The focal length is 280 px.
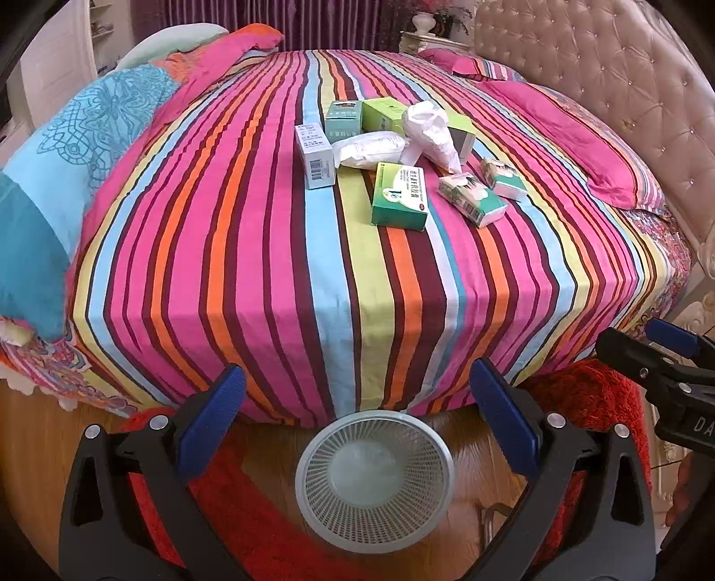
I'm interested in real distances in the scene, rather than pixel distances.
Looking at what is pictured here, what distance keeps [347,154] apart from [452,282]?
174mm

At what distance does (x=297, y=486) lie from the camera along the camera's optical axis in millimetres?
338

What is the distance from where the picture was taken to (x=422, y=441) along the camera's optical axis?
1.396ft

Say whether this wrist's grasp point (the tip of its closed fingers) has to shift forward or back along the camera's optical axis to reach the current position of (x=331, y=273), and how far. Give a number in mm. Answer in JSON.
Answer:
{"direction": "forward", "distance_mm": 107}

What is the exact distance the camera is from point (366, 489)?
0.512 metres

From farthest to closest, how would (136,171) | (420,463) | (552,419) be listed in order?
1. (420,463)
2. (136,171)
3. (552,419)

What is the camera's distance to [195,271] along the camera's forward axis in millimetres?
229

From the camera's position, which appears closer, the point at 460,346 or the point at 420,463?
the point at 460,346

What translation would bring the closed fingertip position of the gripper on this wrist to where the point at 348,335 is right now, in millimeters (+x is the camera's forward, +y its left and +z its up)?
(109, 8, -5)

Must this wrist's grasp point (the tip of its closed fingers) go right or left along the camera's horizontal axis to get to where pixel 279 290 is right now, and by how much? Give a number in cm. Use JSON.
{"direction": "left", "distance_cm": 6.6}

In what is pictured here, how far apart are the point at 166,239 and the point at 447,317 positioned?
0.303 m

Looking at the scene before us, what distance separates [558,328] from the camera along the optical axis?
299mm

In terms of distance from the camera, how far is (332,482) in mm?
513

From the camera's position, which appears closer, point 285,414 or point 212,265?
point 212,265

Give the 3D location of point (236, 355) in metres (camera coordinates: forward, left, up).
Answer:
(0.239, 0.115, -0.061)

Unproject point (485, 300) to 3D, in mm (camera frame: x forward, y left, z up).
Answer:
(243, -123, -9)

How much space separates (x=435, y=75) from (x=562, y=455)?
115.2 cm

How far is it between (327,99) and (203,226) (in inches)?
16.10

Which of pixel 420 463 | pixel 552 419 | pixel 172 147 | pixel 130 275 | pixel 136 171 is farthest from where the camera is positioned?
pixel 420 463

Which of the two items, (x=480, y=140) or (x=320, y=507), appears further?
(x=480, y=140)

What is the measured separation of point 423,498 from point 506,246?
45.1 cm

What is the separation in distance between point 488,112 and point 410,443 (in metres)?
0.814

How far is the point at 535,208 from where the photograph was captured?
1.022 ft

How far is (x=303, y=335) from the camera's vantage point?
0.766ft

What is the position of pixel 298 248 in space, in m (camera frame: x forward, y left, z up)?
(0.247, 0.054, 0.039)

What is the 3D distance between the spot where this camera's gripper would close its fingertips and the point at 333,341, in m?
0.113

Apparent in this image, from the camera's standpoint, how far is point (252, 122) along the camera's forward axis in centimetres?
39.9
